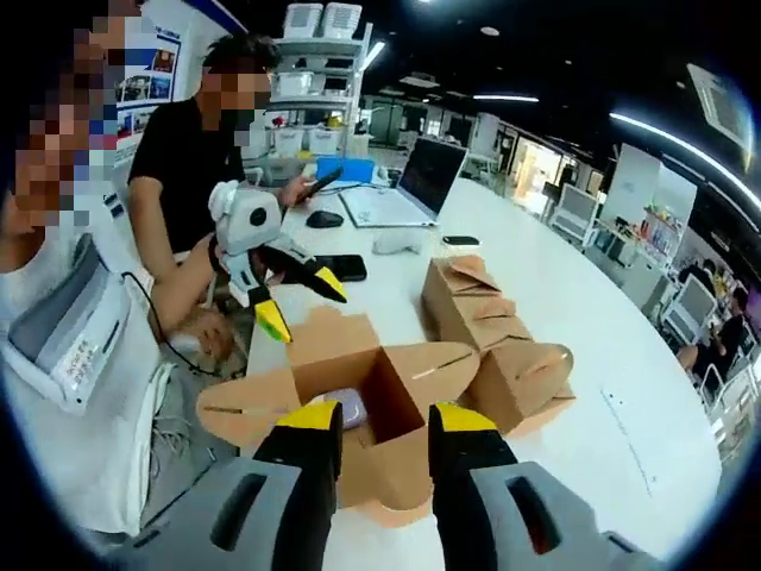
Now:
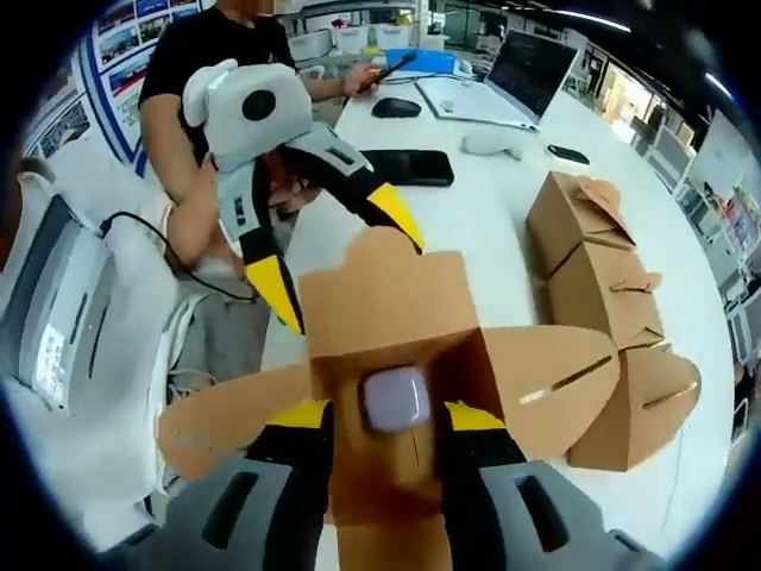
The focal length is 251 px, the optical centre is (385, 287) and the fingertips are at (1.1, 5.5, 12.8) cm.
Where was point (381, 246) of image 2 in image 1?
[324, 309]
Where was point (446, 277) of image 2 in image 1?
[359, 323]
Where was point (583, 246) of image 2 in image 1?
[452, 300]
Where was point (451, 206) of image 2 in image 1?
[365, 293]
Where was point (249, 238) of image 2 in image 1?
[254, 291]
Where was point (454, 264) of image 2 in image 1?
[363, 320]
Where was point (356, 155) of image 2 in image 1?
[306, 252]
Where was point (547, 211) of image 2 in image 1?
[431, 285]
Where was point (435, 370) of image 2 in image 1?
[363, 389]
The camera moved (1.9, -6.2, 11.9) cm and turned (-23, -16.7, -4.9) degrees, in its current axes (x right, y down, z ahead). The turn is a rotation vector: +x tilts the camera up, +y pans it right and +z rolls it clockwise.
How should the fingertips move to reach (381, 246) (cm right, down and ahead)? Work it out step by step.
In image 1: (324, 309)
Lens distortion: small
Without the rotation = (324, 309) rotated by (23, 16.7, 4.9) degrees = (401, 203)
Shift in y = 203 - 246 = -43 px
Pixels from centre = 203 - 287 = -84 px
Depth = (focal length * move down - pixels from centre * move ahead) / shift = (251 * (-6.2) - (-84) * 11.9) / (-43) = (-1556.2 - (-999.6)) / (-43) = -556.6 / (-43) = 12.9 cm
Right of the camera = (x - centre x) * depth / focal length = (381 - 385) * 12.9 / 251 = -0.2 cm
Down from the camera = (y - centre y) * depth / focal length = (246 - 287) * 12.9 / 251 = -2.1 cm
Offset = (right, down, depth) - fingertips = (-0.2, -2.1, 12.9) - (1.1, 5.5, 12.8) = (-1.3, -7.6, 0.1) cm
Would closing now pinch that exact spot? no
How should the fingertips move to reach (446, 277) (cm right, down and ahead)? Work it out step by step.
In image 1: (359, 323)
Lens distortion: small
Without the rotation = (359, 323) rotated by (23, 16.7, 4.9) degrees = (435, 221)
Shift in y = 221 - 277 = -56 px
Pixels from centre = 221 - 287 = -66 px
Depth = (focal length * move down - pixels from centre * move ahead) / shift = (251 * (-6.2) - (-66) * 11.9) / (-56) = (-1556.2 - (-785.4)) / (-56) = -770.8 / (-56) = 13.8 cm
Right of the camera = (x - centre x) * depth / focal length = (446 - 385) * 13.8 / 251 = 3.4 cm
Down from the camera = (y - centre y) * depth / focal length = (277 - 287) * 13.8 / 251 = -0.5 cm
Offset = (right, down, depth) - fingertips = (3.4, -0.5, 13.8) - (1.1, 5.5, 12.8) = (2.3, -6.0, 1.0) cm
Would closing now pinch that exact spot? no
